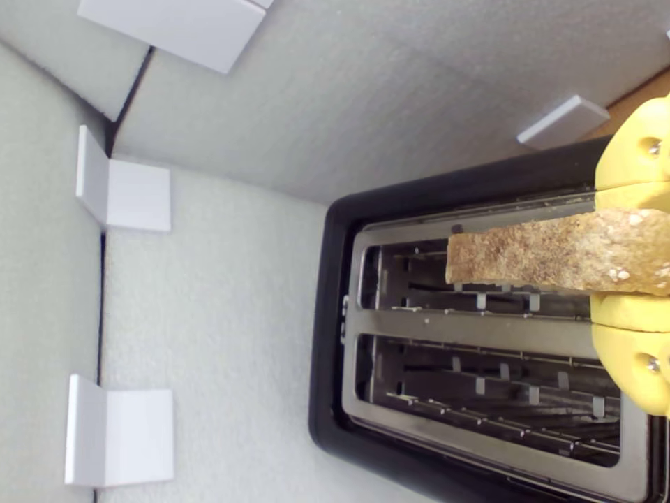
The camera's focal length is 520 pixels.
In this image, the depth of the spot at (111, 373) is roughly 41 centimetres.
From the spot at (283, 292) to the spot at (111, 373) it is 19 centimetres.
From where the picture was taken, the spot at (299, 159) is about 54 centimetres away.
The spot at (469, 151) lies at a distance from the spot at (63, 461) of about 47 centimetres.
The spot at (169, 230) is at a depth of 49 centimetres.
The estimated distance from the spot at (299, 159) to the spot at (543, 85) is 24 centimetres.
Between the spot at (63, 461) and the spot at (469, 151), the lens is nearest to the spot at (63, 461).
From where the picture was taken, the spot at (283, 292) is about 54 centimetres away.
